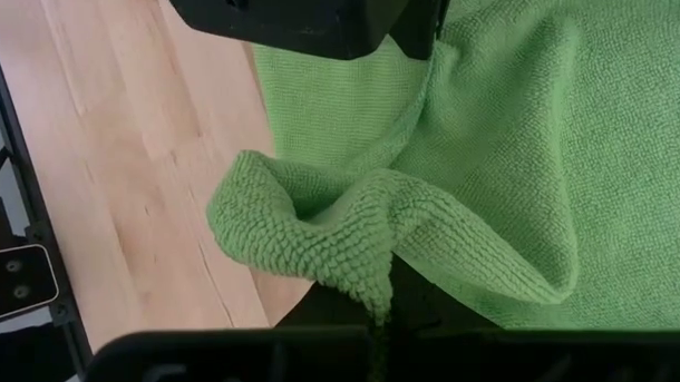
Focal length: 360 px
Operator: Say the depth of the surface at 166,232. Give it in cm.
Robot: About 24.4 centimetres from the camera.
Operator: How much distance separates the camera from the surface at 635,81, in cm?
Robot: 16.4 centimetres from the camera.
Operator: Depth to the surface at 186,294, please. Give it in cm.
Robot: 24.2 centimetres, roughly.
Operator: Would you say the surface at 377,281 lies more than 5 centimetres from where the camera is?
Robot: yes
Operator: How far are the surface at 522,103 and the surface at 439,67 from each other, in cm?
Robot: roughly 4.3 centimetres
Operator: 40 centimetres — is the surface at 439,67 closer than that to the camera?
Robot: yes
